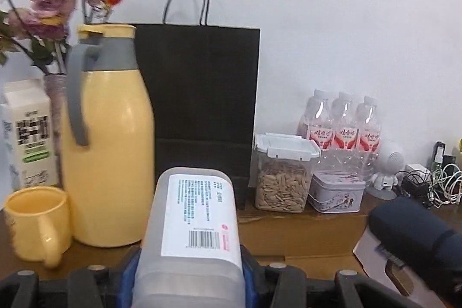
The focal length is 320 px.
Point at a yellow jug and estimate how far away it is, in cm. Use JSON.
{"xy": [103, 161], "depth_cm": 41.0}
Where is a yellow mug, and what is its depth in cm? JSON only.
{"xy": [37, 222], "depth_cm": 37.7}
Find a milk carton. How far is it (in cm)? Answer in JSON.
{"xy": [29, 143], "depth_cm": 47.8}
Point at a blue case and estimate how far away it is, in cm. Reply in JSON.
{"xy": [424, 235], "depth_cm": 19.3}
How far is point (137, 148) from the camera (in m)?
0.431
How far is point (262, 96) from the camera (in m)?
0.635
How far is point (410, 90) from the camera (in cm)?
62.8
